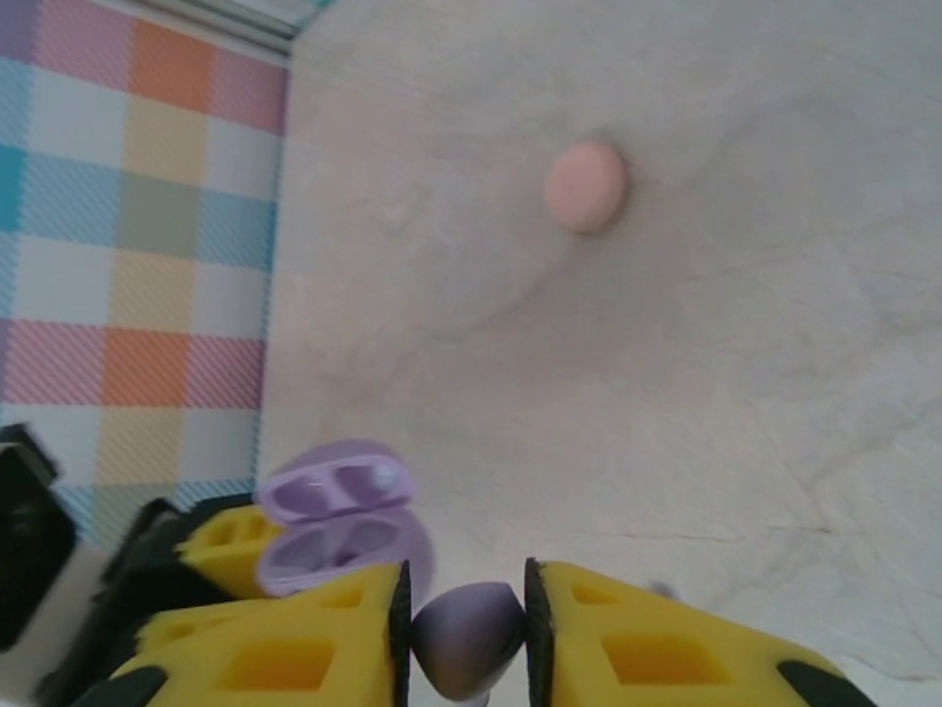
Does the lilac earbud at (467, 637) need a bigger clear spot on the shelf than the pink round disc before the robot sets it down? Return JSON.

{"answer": "no"}

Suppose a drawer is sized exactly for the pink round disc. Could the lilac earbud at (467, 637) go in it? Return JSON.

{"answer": "yes"}

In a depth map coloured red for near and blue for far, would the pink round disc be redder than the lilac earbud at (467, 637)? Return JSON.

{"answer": "no"}

